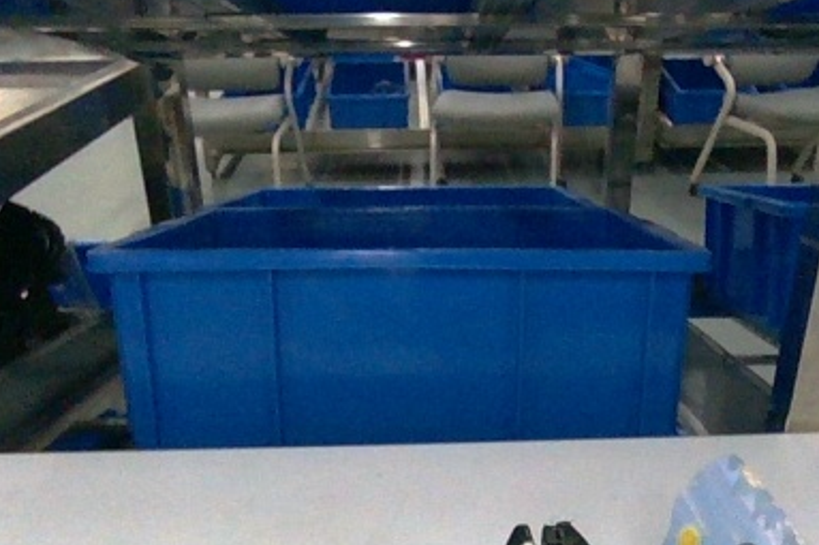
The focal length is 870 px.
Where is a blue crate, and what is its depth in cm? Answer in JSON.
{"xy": [336, 343], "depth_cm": 66.6}
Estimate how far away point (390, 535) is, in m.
0.540
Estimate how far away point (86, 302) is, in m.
1.196
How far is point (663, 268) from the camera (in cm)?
65.4
